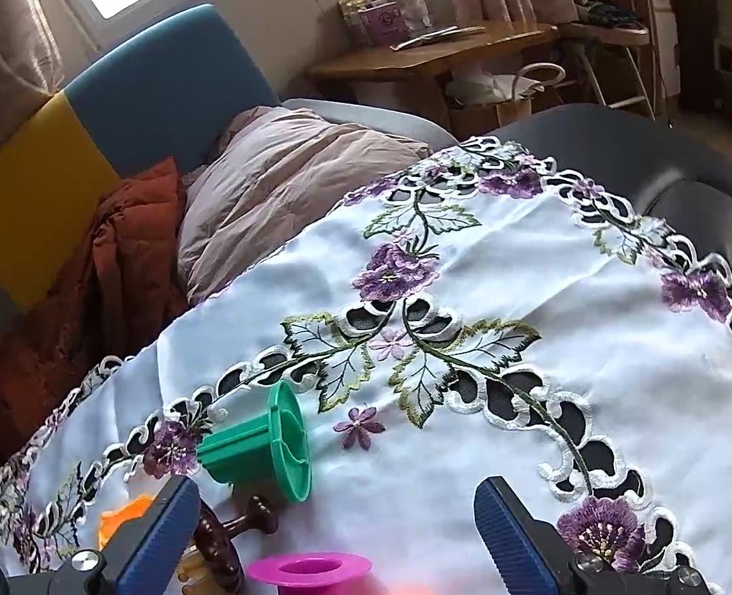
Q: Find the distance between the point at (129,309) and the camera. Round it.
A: It's about 19in away.
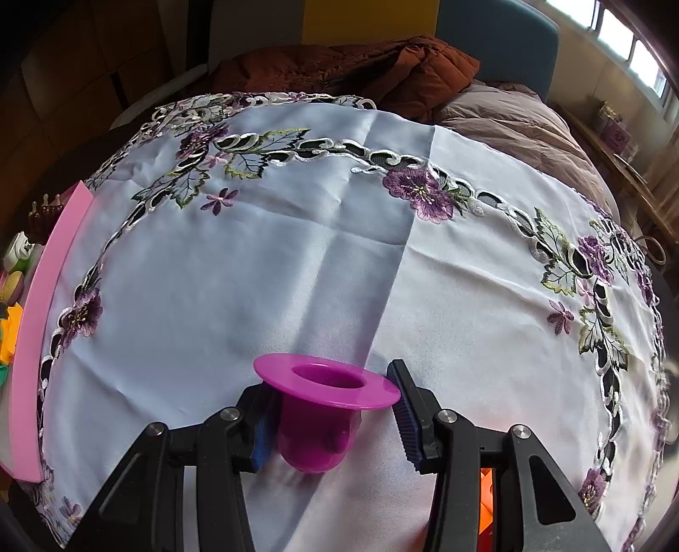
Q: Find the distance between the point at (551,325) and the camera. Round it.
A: It's about 5in away.
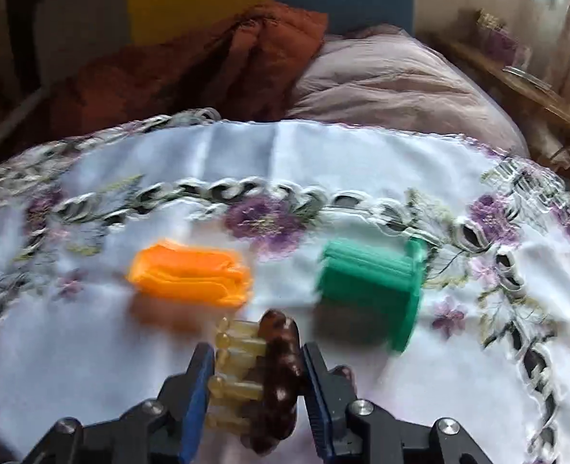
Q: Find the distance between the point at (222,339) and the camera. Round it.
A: It's about 4in away.
